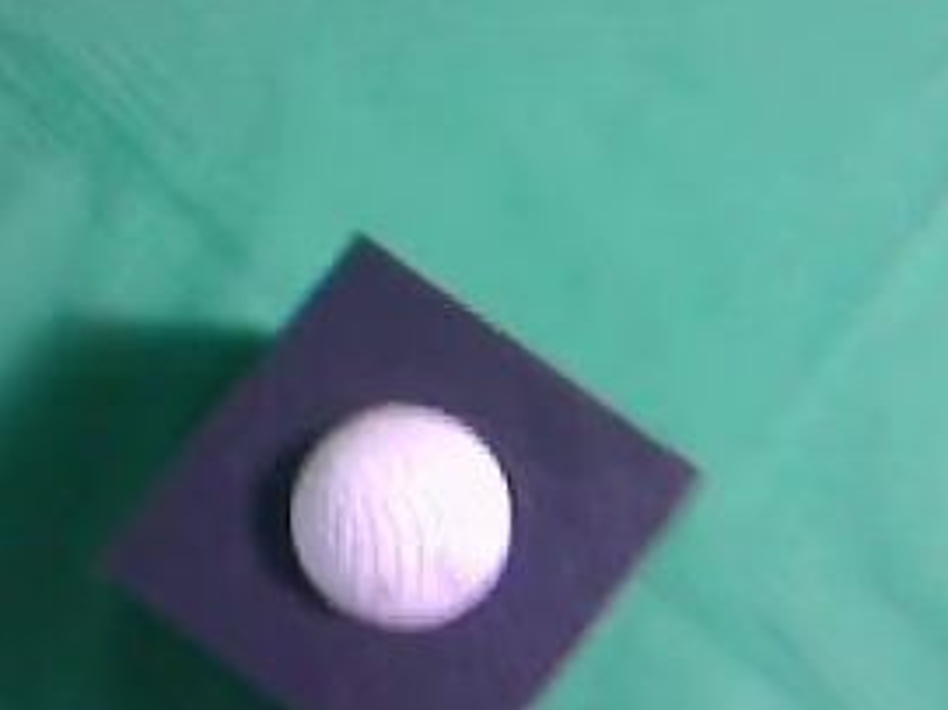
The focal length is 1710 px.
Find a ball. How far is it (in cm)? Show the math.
Location: (397, 512)
Endpoints: (402, 407), (402, 631)
Span in pixels = 631 - 407 = 224 px
True span: about 4.1 cm
Depth = focal length * true span / span in pixels = 1710 * 4.1 / 224 = 31.3 cm
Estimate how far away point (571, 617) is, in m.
0.32
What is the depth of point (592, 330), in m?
0.41
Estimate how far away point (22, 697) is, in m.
0.39
